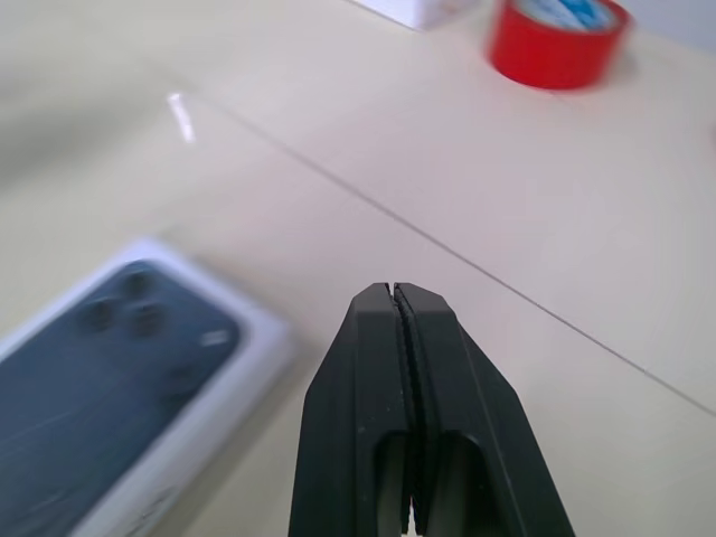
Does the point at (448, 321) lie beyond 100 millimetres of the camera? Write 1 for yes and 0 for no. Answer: 0
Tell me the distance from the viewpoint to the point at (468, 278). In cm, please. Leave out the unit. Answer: 24.6
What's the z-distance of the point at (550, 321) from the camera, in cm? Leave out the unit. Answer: 22.9
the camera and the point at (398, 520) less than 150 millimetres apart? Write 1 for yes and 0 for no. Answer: 1
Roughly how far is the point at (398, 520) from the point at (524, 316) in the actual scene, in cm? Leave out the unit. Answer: 18.8
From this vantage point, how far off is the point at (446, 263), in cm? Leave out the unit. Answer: 25.2
